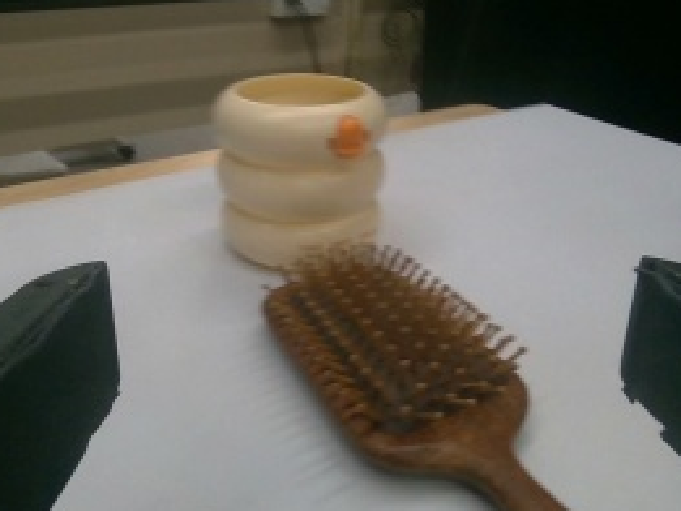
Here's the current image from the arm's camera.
Prompt: Depth of the spot at 609,6 minus depth of the brush at 403,361? (Unit: mm)
Response: about 771 mm

Prompt: Depth of the cup at 301,165 minus depth of the spot at 520,457? (Unit: mm)
Response: about 77 mm

Prompt: Depth of the spot at 502,196 minus depth of the spot at 262,306? (Unit: mm)
Response: about 162 mm

Prompt: Find the depth of the spot at 538,303. (Unit: mm)
Response: about 321 mm

